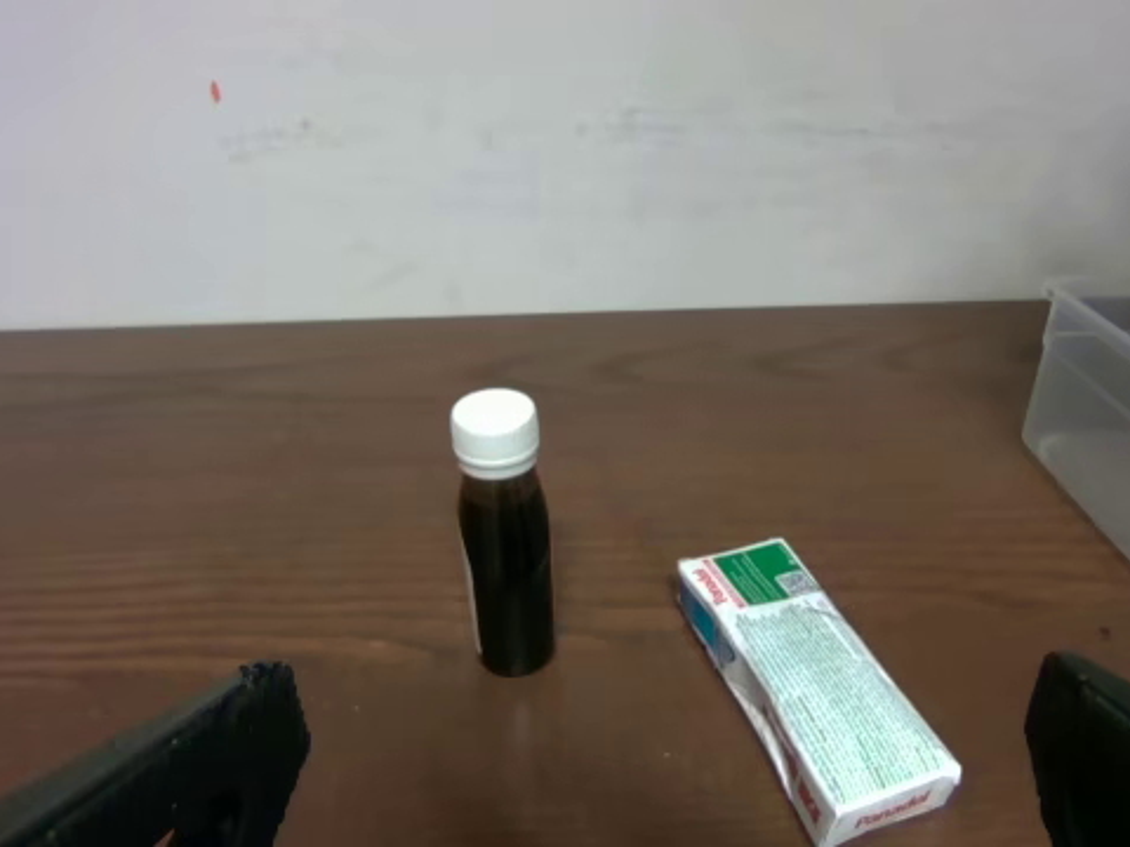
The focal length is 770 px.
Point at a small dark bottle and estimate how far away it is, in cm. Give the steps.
Location: (493, 419)
Opposite edges: (463, 535), (547, 528)
Span in pixels = sqrt((547 - 463)^2 + (535 - 528)^2) = 84 px
Actual span: about 3.0 cm
Depth = focal length * actual span / span in pixels = 770 * 3.0 / 84 = 27.5 cm
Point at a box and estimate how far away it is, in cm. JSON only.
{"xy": [869, 772], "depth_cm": 24.0}
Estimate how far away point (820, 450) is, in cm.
45.1
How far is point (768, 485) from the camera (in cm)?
42.0
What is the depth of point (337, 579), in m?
0.352
